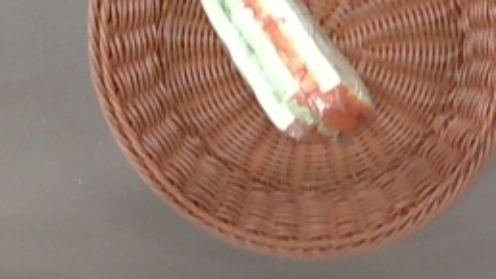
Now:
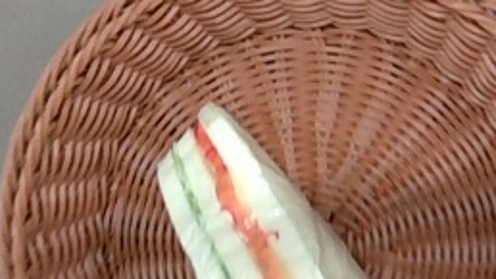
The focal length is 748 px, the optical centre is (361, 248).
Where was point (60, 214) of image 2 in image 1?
[129, 21]
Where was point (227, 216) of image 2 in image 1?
[249, 11]
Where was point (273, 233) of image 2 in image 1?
[281, 20]
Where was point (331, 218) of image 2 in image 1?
[321, 22]
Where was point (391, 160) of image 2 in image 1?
out of view
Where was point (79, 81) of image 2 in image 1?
out of view
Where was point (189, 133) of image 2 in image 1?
out of view
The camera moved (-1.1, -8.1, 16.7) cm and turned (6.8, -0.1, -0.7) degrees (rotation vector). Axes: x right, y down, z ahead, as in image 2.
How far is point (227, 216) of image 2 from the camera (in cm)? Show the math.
In image 1: (249, 11)
Lens distortion: small
With the camera's turn undone = (249, 11) rotated by (-6.8, 0.1, 0.7) degrees = (256, 104)
Shift in y = 104 − 216 = -112 px
Pixels from centre = 104 − 248 = -144 px
Depth = (focal length × move down − pixels from centre × move ahead) ÷ shift = (748 × (-8.1) − (-144) × 16.7) ÷ (-112) = (-6058.8 − (-2404.8)) ÷ (-112) = -3654 ÷ (-112) = 32.6 cm
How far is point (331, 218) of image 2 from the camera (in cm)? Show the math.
In image 1: (321, 22)
Lens distortion: small
With the camera's turn undone = (321, 22) rotated by (-6.8, 0.1, 0.7) degrees = (326, 116)
Shift in y = 116 − 218 = -102 px
Pixels from centre = 116 − 248 = -132 px
Depth = (focal length × move down − pixels from centre × move ahead) ÷ shift = (748 × (-8.1) − (-132) × 16.7) ÷ (-102) = (-6058.8 − (-2204.4)) ÷ (-102) = -3854.4 ÷ (-102) = 37.8 cm
